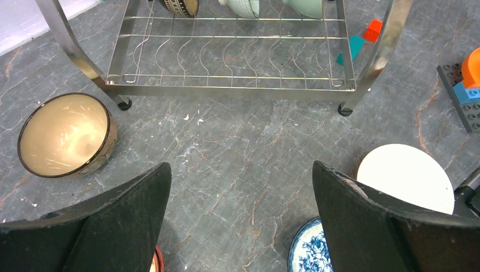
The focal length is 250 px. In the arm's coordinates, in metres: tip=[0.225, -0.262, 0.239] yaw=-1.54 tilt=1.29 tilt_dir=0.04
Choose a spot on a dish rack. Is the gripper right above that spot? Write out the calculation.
Dish rack: pixel (217, 54)
Spot straight below the gripper: (250, 210)
Gap right in the image ≈ -0.055 m
Gap up in the image ≈ 0.285 m
Image right, in the arm's axes = (cos(yaw), sin(yaw)) = (cos(-1.54), sin(-1.54)) = (0.031, -1.000)
Image up, in the arm's axes = (-sin(yaw), cos(yaw)) = (1.000, 0.031)
Move = gap right * image right + gap up * image up = -0.055 * (0.031, -1.000) + 0.285 * (1.000, 0.031) = (0.283, 0.064) m
Target = tip + move = (0.225, -0.262) + (0.283, 0.064) = (0.508, -0.198) m
Distance to move = sqrt(0.283^2 + 0.064^2) = 0.290 m
Lined up (within 0.02 m)? 0.290 >= 0.02, so no
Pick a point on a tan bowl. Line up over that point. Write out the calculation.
Tan bowl: pixel (67, 138)
Spot straight below the gripper: (250, 210)
Gap right in the image ≈ -0.290 m
Gap up in the image ≈ 0.113 m
Image right, in the arm's axes = (cos(yaw), sin(yaw)) = (cos(-1.54), sin(-1.54)) = (0.031, -1.000)
Image up, in the arm's axes = (-sin(yaw), cos(yaw)) = (1.000, 0.031)
Move = gap right * image right + gap up * image up = -0.290 * (0.031, -1.000) + 0.113 * (1.000, 0.031) = (0.104, 0.294) m
Target = tip + move = (0.225, -0.262) + (0.104, 0.294) = (0.329, 0.032) m
Distance to move = sqrt(0.104^2 + 0.294^2) = 0.312 m
Lined up to begin with (within 0.02 m)? 0.312 >= 0.02, so no
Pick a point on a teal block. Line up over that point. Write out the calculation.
Teal block: pixel (357, 42)
Spot straight below the gripper: (250, 210)
Gap right in the image ≈ 0.196 m
Gap up in the image ≈ 0.278 m
Image right, in the arm's axes = (cos(yaw), sin(yaw)) = (cos(-1.54), sin(-1.54)) = (0.031, -1.000)
Image up, in the arm's axes = (-sin(yaw), cos(yaw)) = (1.000, 0.031)
Move = gap right * image right + gap up * image up = 0.196 * (0.031, -1.000) + 0.278 * (1.000, 0.031) = (0.284, -0.187) m
Target = tip + move = (0.225, -0.262) + (0.284, -0.187) = (0.509, -0.449) m
Distance to move = sqrt(0.284^2 + (-0.187)^2) = 0.340 m
Lined up to begin with (within 0.02 m)? 0.340 >= 0.02, so no
